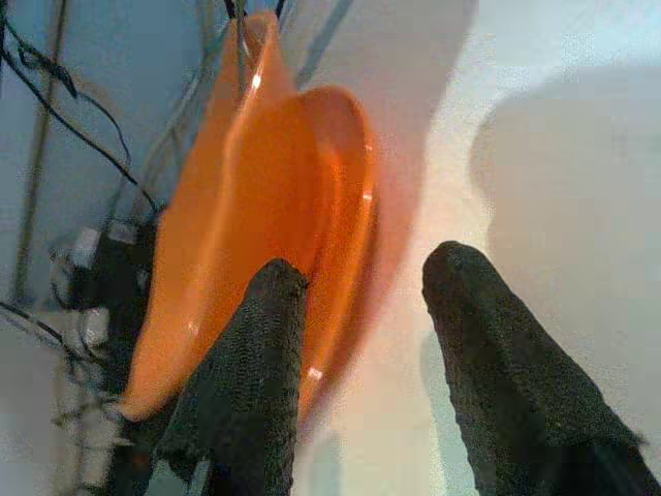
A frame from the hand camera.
Let me check the distance from the white countertop at (516, 133) to the point at (609, 297). [inches]
Answer: 2.3
Tell me the distance from the viewpoint to the white countertop at (516, 133). [inches]
Answer: 4.9
I need to know: is the point at (38, 107) over 12 inches from the camera? Return a boolean.
Answer: True
I'm trying to figure out how much farther back the point at (94, 253) is than the point at (365, 114). Any idea, in inches?
Answer: 11.8
